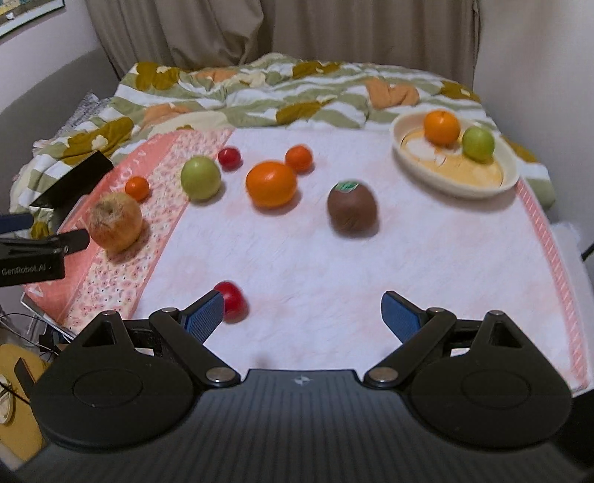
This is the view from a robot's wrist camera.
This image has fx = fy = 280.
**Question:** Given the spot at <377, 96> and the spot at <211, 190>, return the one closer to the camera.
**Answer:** Should be the spot at <211, 190>.

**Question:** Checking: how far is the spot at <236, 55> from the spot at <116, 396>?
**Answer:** Somewhere around 159.7cm.

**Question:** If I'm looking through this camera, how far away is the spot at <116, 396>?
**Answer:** 4.1cm or so.

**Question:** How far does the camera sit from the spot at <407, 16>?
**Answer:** 101.7cm.

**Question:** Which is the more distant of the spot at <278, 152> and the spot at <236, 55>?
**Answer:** I think the spot at <236, 55>.

